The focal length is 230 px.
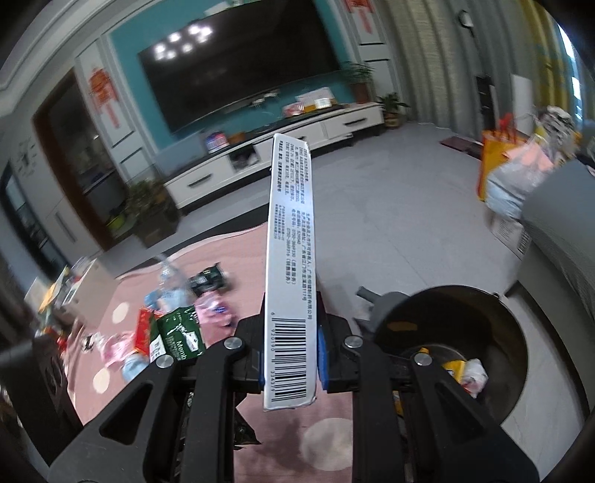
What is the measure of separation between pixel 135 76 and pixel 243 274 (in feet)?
7.555

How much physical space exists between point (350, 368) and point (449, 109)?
2.441m

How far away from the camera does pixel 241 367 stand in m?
0.069

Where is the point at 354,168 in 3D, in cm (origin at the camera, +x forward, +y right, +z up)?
(156.1, 42.9, 53.0)

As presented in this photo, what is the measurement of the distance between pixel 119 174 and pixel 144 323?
230.6 centimetres

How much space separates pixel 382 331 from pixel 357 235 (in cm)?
80.3

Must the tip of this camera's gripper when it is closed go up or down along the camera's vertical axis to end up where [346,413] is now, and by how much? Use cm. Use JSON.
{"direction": "down", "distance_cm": 15.2}

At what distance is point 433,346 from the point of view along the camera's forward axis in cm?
33.2

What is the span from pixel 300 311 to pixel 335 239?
1.000 metres

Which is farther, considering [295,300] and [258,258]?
[258,258]

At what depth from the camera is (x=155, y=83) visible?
138.6cm

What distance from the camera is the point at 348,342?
0.076 metres

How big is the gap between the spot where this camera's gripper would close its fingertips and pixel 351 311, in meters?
0.686

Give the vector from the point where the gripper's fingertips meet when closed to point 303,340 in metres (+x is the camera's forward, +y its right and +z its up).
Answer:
(-0.050, 0.002, 0.000)

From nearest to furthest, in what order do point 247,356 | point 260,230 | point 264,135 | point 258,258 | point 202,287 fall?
point 247,356
point 202,287
point 258,258
point 260,230
point 264,135

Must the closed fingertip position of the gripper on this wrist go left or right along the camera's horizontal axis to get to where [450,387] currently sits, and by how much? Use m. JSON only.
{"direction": "right", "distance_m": 0.047}

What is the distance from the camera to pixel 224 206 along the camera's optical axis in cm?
178.8

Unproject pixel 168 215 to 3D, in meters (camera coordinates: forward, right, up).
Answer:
(1.715, -1.064, 0.223)

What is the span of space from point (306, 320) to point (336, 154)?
1.979m

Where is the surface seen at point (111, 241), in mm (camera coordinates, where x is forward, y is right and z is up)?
(2440, -2559, 7)

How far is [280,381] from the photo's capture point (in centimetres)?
7.1

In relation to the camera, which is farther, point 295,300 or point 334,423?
point 334,423

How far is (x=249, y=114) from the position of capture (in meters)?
1.814

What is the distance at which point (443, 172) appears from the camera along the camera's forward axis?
1189 millimetres

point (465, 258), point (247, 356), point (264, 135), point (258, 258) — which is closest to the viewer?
point (247, 356)

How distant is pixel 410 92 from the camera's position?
1869 mm

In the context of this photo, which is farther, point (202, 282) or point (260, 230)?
point (260, 230)
